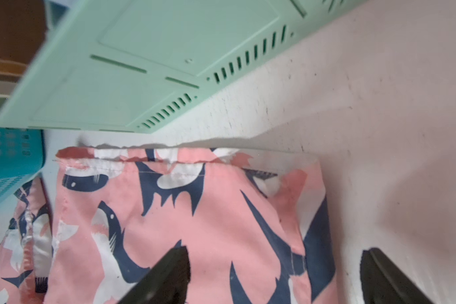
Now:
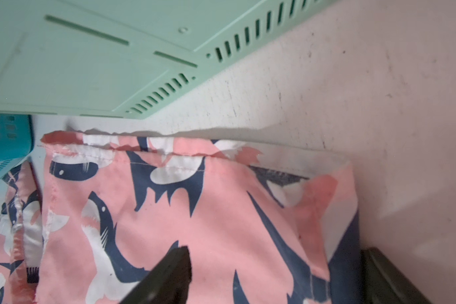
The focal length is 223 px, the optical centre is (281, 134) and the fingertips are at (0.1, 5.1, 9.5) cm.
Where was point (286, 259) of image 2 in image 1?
[273, 245]
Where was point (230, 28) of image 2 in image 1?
[225, 58]
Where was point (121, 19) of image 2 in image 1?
[144, 54]
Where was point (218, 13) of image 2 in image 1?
[216, 48]
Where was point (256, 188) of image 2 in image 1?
[248, 186]
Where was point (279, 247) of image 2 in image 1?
[267, 235]
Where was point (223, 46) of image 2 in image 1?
[220, 71]
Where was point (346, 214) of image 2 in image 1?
[316, 200]
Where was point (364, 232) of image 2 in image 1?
[332, 215]
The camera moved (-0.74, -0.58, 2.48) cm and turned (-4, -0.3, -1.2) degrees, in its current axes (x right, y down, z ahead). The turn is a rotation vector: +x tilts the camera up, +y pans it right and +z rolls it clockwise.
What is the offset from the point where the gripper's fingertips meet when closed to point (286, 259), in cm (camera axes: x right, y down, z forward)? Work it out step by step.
In image 1: (273, 245)
Lens distortion: small
Corrected for the turn = (273, 245) rotated by (4, 0.3, 1.2) degrees = (272, 226)
Parallax in y = 226 − 259 = -33 px
Pixels from centre = 226 − 134 = 92 px
Depth = (focal length × move down − pixels from centre × move ahead) / parallax = (223 × (-0.58) − 92 × 2.48) / (-33) = (-129.34 − 228.16) / (-33) = -357.5 / (-33) = 10.8 cm
Right of the camera ≈ 0.3 cm
Down from the camera ≈ 5.6 cm
From the fingertips = (right, down, depth) − fingertips = (0.3, 5.6, 10.8) − (0.1, 5.1, 9.5) = (0.2, 0.5, 1.3) cm
If I closed now, would that point be between the fingertips? maybe
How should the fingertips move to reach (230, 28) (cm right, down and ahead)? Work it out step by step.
In image 1: (225, 58)
Lens distortion: small
Corrected for the turn = (225, 58) rotated by (4, 0.3, 1.2) degrees = (227, 39)
Parallax in y = 39 − 28 = 11 px
Pixels from centre = 39 − 134 = -95 px
Depth = (focal length × move down − pixels from centre × move ahead) / parallax = (223 × (-0.58) − (-95) × 2.48) / 11 = (-129.34 − (-235.6)) / 11 = 106.26 / 11 = 9.7 cm
Right of the camera ≈ -2.2 cm
Down from the camera ≈ -4.3 cm
From the fingertips = (right, down, depth) − fingertips = (-2.2, -4.3, 9.7) − (0.1, 5.1, 9.5) = (-2.3, -9.4, 0.2) cm
If I closed now, would that point be between the fingertips? no
